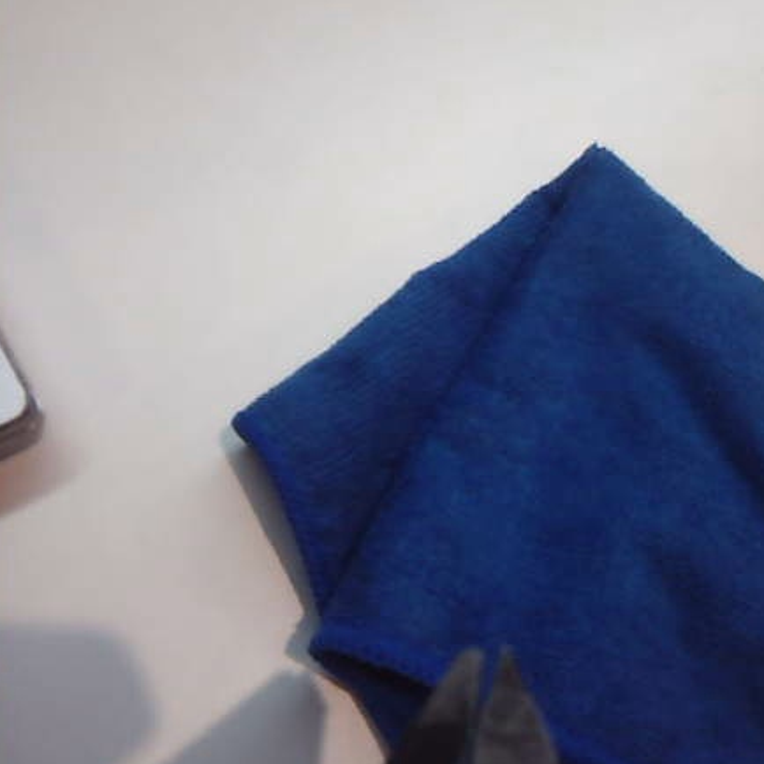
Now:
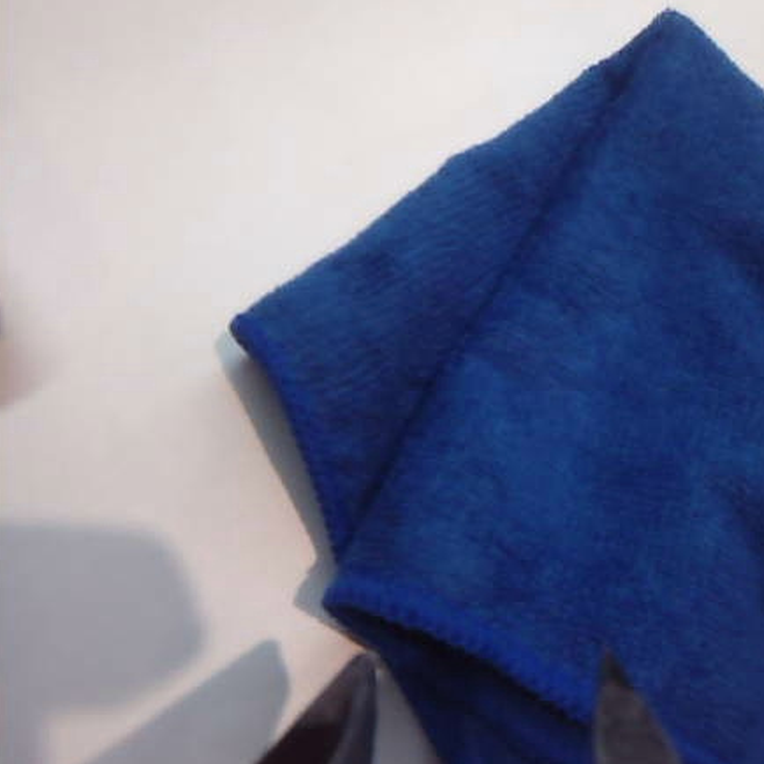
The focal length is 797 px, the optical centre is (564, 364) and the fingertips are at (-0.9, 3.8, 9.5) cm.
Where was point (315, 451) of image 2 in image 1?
[302, 523]
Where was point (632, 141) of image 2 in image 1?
[565, 256]
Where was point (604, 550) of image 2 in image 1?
[543, 598]
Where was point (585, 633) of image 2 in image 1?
[526, 668]
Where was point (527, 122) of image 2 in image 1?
[479, 240]
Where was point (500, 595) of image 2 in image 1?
[455, 639]
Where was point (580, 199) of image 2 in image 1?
[521, 305]
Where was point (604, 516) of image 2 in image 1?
[544, 570]
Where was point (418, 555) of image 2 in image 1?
[386, 606]
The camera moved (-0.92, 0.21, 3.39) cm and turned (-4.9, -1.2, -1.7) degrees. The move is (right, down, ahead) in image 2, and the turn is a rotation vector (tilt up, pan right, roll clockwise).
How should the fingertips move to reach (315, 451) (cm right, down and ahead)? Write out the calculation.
Same point in image 1: (302, 523)
Lens distortion: small
Without the rotation = (302, 523) rotated by (4.9, 1.2, 1.7) degrees = (320, 445)
Parallax in y = 445 - 451 = -6 px, too small to triangulate
Estimated depth ≈ 13.9 cm
Right of the camera = (x - centre x) · depth / focal length = (315 - 564) · 13.9 / 797 = -4.3 cm
Down from the camera = (y - centre y) · depth / focal length = (451 - 364) · 13.9 / 797 = 1.5 cm
From the fingertips = (right, down, depth) - fingertips = (-4.3, 1.5, 13.9) - (-0.9, 3.8, 9.5) = (-3.4, -2.3, 4.4) cm
Between the fingers? no
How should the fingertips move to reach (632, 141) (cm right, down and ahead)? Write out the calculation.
Same point in image 1: (565, 256)
Lens distortion: small
Without the rotation = (565, 256) rotated by (4.9, 1.2, 1.7) degrees = (586, 186)
Parallax in x = 586 - 632 = -46 px
Pixels from centre = 586 - 564 = 22 px
Depth = (focal length · move right - pixels from centre · move ahead) / parallax = (797 · (-0.92) - 22 · 3.39) / (-46) = (-733.24 - 74.58) / (-46) = -807.82 / (-46) = 17.6 cm
Right of the camera = (x - centre x) · depth / focal length = (632 - 564) · 17.6 / 797 = 1.5 cm
Down from the camera = (y - centre y) · depth / focal length = (141 - 364) · 17.6 / 797 = -4.9 cm
From the fingertips = (right, down, depth) - fingertips = (1.5, -4.9, 17.6) - (-0.9, 3.8, 9.5) = (2.4, -8.7, 8.1) cm
Between the fingers? no
